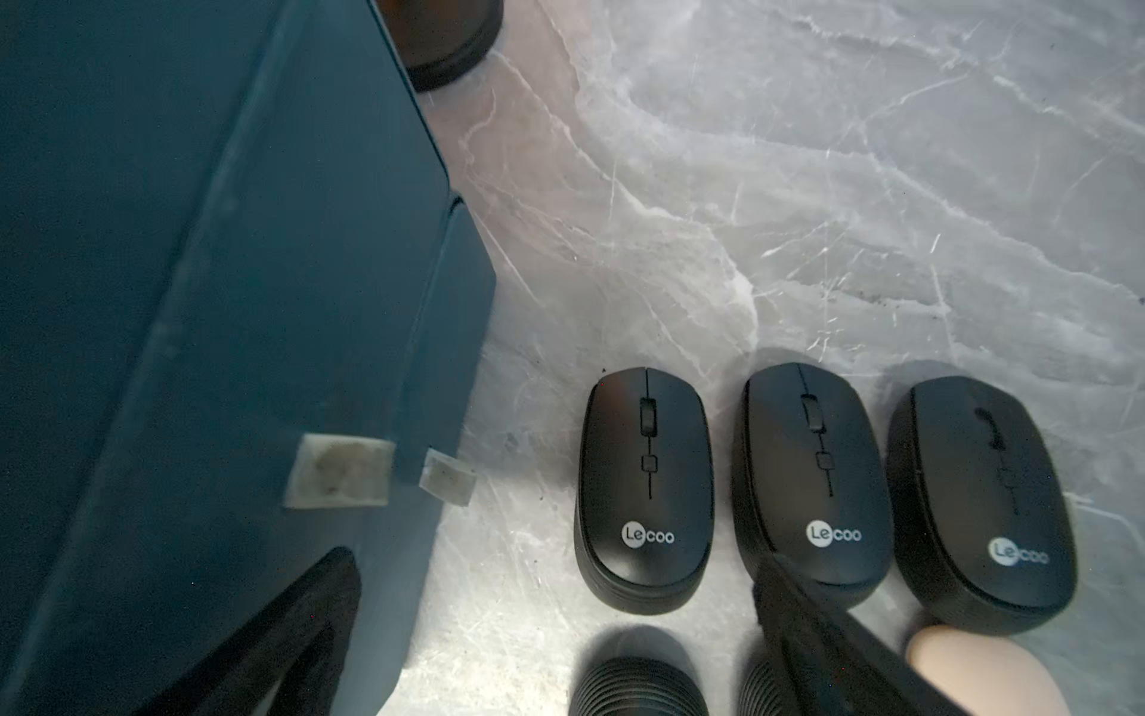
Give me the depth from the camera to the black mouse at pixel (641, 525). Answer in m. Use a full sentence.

Relative to the camera, the black mouse at pixel (641, 525) sits at a depth of 0.164 metres.

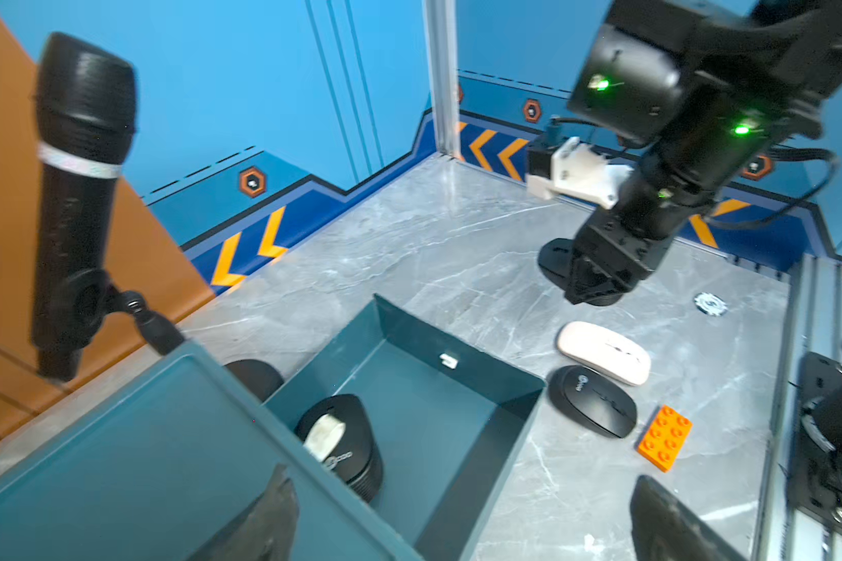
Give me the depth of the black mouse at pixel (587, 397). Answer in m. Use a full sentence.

Relative to the camera, the black mouse at pixel (587, 397) sits at a depth of 0.383 metres.

